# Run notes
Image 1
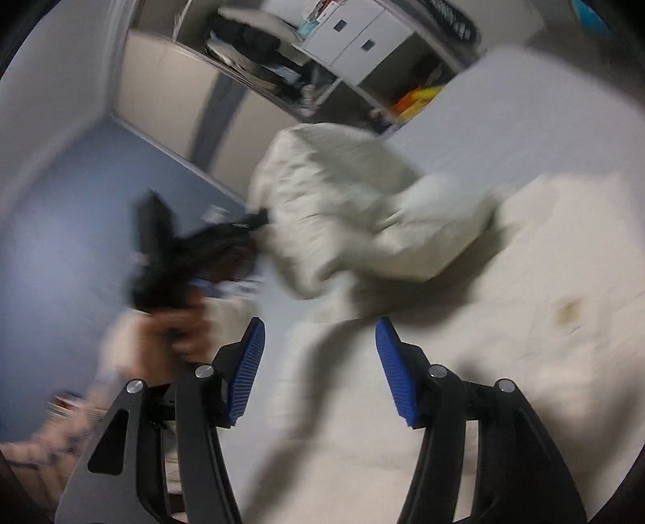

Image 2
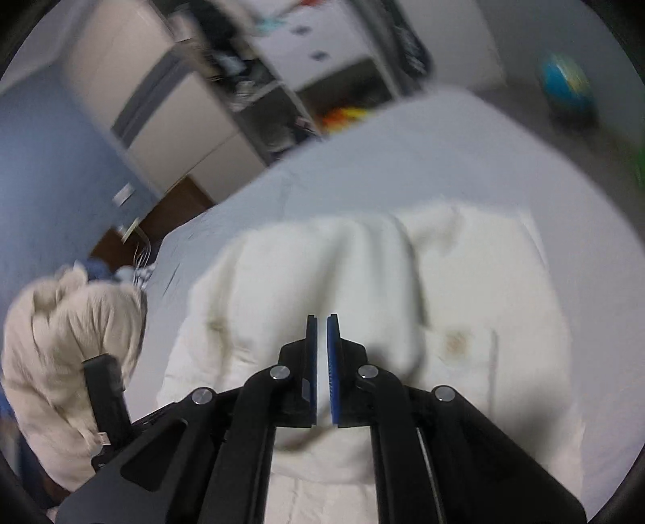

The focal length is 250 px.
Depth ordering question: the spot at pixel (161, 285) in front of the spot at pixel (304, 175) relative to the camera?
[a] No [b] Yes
[a]
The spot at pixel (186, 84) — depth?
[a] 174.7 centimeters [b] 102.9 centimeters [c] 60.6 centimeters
[b]
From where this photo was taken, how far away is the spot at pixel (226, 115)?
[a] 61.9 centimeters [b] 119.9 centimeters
[b]
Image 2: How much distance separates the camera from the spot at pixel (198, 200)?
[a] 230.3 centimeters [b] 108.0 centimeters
[b]
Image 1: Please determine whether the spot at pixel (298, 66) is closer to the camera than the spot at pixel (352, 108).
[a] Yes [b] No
[a]
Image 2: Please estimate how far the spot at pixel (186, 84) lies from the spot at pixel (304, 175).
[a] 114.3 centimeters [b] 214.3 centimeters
[a]
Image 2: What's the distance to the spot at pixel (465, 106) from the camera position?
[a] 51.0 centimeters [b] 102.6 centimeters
[a]
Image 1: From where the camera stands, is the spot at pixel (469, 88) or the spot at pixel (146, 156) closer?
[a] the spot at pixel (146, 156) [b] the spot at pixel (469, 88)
[b]
